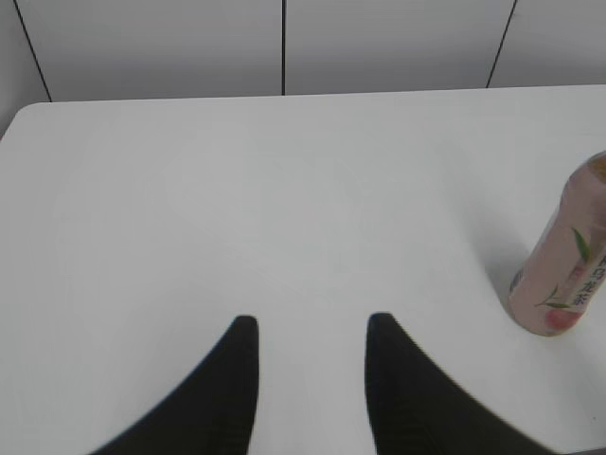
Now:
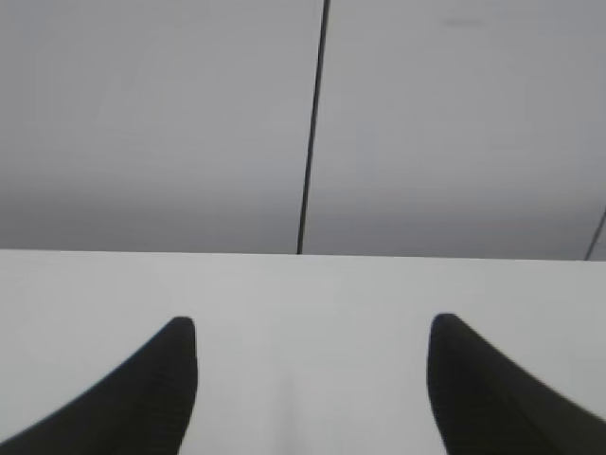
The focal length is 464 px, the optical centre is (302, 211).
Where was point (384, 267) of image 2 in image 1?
[347, 108]
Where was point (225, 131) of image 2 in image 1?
[239, 19]
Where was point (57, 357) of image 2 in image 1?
[168, 158]
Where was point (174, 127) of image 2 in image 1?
[204, 18]
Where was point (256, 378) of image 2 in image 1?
[272, 164]
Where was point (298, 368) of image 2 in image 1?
[294, 160]
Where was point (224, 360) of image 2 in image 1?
[255, 157]
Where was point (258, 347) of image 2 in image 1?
[271, 151]
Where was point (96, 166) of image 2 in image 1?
[154, 49]
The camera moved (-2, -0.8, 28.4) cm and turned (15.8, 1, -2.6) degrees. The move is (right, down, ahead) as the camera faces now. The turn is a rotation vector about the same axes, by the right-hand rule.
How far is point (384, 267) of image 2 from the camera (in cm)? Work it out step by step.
Match in image 1: (347, 108)
Lens distortion: small
With the camera's turn undone = (347, 108) rotated by (-15.8, -1, 2.6) degrees = (340, 240)
Disparity in x = 340 - 384 = -44 px
Pixels from centre = 340 - 302 = 38 px
Depth = (focal length * move right - pixels from centre * move ahead) / disparity = (464 * (-2) - 38 * 28.4) / (-44) = (-928 - 1079.2) / (-44) = -2007.2 / (-44) = 45.6 cm
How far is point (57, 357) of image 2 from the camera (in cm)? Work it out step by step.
Match in image 1: (168, 158)
Lens distortion: small
With the camera's turn undone = (168, 158) rotated by (-15.8, -1, 2.6) degrees = (158, 281)
Disparity in x = 158 - 57 = 101 px
Pixels from centre = 158 - 302 = -144 px
Depth = (focal length * move right - pixels from centre * move ahead) / disparity = (464 * (-2) - (-144) * 28.4) / 101 = (-928 - (-4089.6)) / 101 = 3161.6 / 101 = 31.3 cm
